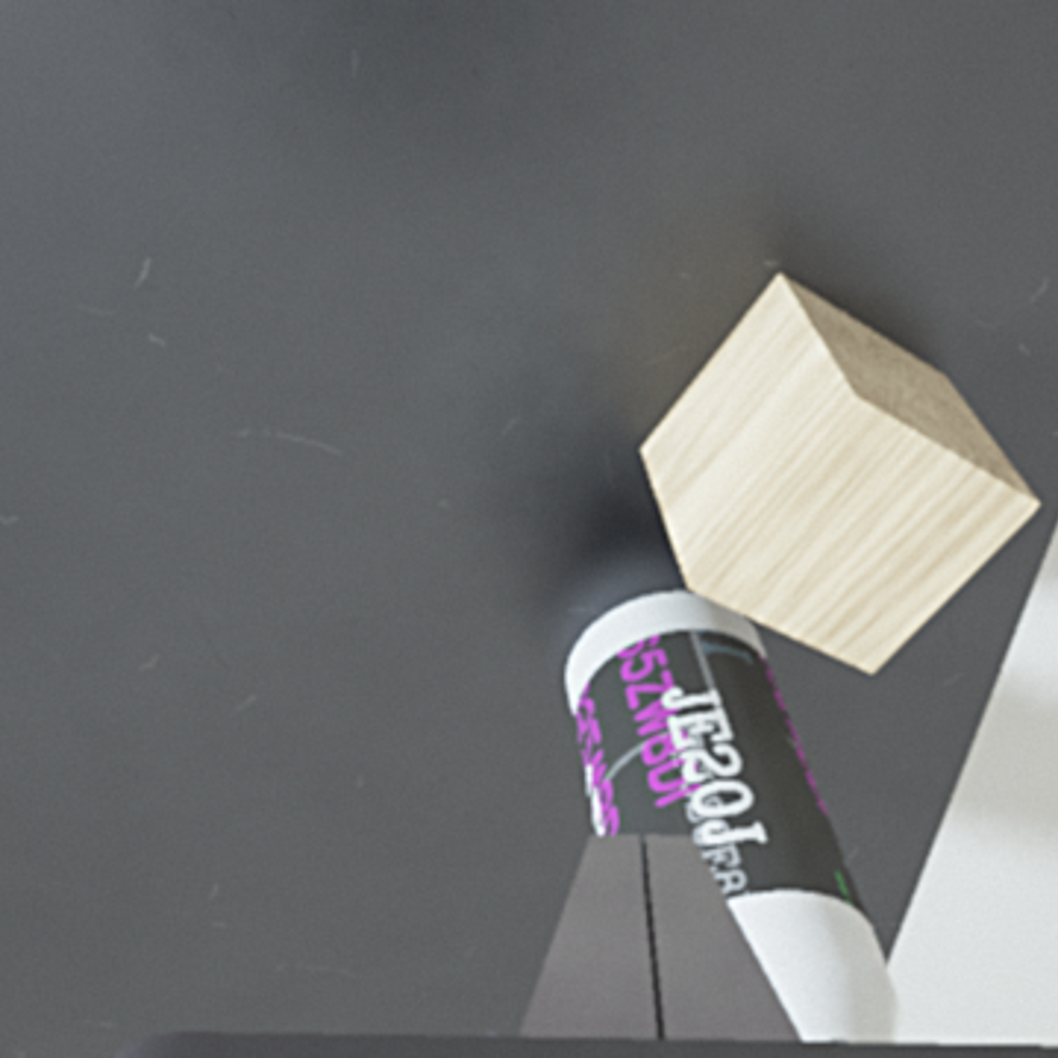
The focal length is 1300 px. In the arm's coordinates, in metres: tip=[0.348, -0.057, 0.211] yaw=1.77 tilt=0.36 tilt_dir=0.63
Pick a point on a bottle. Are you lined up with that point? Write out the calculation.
Bottle: pixel (733, 786)
Spot straight below the gripper: (517, 339)
Gap right in the picture ≈ 0.042 m
Gap up in the picture ≈ -0.081 m
Picture right, in the arm's axes = (cos(yaw), sin(yaw)) = (cos(1.77), sin(1.77)) = (-0.198, 0.980)
Picture up, in the arm's axes = (-sin(yaw), cos(yaw)) = (-0.980, -0.198)
Move = gap right * picture right + gap up * picture up = 0.042 * (-0.198, 0.980) + (-0.081) * (-0.980, -0.198) = (0.071, 0.057) m
Goal = tip + move = (0.348, -0.057) + (0.071, 0.057) = (0.419, 0.000) m
Length of the move = sqrt(0.071^2 + 0.057^2) = 0.091 m
Lined up (within 0.02 m)? 0.091 >= 0.02, so no
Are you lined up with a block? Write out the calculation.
Block: pixel (830, 480)
Spot straight below the gripper: (517, 339)
Gap right in the picture ≈ 0.059 m
Gap up in the picture ≈ -0.007 m
Picture right, in the arm's axes = (cos(yaw), sin(yaw)) = (cos(1.77), sin(1.77)) = (-0.198, 0.980)
Picture up, in the arm's axes = (-sin(yaw), cos(yaw)) = (-0.980, -0.198)
Move = gap right * picture right + gap up * picture up = 0.059 * (-0.198, 0.980) + (-0.007) * (-0.980, -0.198) = (-0.005, 0.059) m
Goal = tip + move = (0.348, -0.057) + (-0.005, 0.059) = (0.343, 0.002) m
Length of the move = sqrt((-0.005)^2 + 0.059^2) = 0.059 m
Lined up (within 0.02 m)? 0.059 >= 0.02, so no
